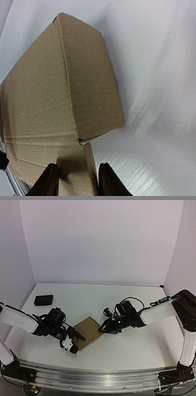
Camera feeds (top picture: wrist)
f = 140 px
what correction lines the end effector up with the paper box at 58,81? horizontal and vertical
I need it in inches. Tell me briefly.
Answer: Roughly 0.5 inches to the left and 2.3 inches up.
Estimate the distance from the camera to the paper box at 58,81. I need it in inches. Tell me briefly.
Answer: I'd say 3.6 inches.
